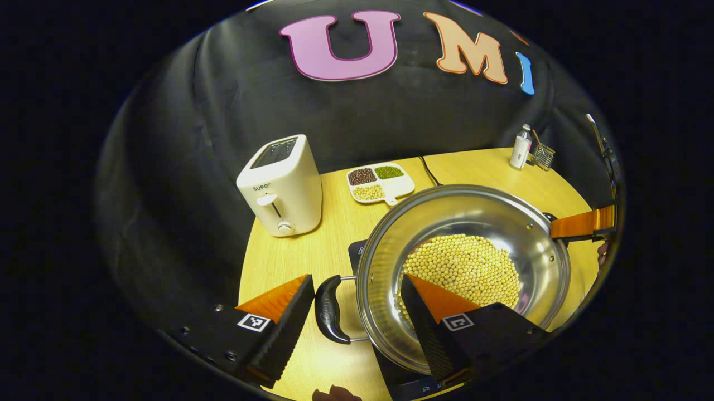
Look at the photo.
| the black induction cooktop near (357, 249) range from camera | 10.1 inches. |
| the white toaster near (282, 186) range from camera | 10.0 inches. |
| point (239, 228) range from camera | 19.2 inches. |
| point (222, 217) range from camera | 16.7 inches. |
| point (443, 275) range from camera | 7.0 inches. |
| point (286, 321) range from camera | 2.9 inches. |
